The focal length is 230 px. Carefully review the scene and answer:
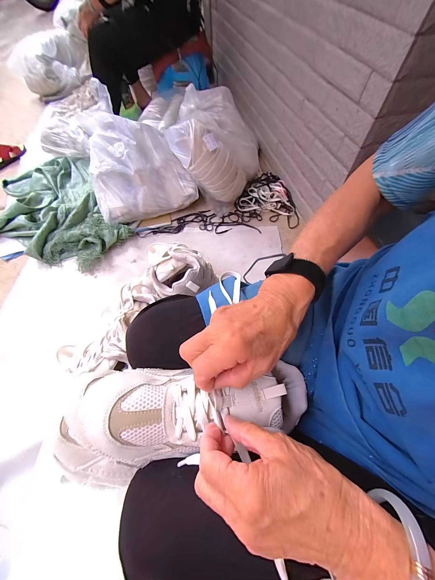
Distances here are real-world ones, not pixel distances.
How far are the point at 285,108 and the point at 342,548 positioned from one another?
1.140m

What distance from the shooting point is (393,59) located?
1.470 feet

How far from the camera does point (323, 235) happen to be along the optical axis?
250mm

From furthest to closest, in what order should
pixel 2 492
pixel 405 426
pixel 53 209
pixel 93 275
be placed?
pixel 53 209
pixel 93 275
pixel 2 492
pixel 405 426

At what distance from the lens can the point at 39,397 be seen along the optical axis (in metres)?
0.668

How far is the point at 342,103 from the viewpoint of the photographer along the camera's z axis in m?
0.600

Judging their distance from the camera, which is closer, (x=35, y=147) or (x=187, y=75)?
(x=35, y=147)

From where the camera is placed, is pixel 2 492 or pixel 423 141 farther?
pixel 2 492

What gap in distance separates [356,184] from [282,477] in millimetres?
298

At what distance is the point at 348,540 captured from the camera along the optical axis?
139 mm

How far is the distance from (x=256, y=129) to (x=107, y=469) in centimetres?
139.5

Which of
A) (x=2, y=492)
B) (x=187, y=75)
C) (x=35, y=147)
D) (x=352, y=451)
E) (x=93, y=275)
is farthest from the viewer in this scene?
(x=187, y=75)

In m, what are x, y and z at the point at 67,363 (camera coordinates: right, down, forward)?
(-0.378, 0.185, 0.569)

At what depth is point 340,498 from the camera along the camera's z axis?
147mm

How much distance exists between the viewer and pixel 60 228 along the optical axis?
941 millimetres

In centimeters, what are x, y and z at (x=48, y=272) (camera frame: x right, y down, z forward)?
(-68.0, -6.9, 91.0)

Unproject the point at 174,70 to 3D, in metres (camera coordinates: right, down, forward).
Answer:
(-0.284, -1.462, 1.503)

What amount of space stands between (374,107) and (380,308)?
1.885 feet

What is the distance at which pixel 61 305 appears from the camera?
2.748 feet

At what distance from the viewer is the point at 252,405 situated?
0.749 feet

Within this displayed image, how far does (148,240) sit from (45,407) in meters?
0.655

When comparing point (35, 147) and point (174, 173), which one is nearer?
point (174, 173)

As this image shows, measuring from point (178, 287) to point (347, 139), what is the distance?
606 mm
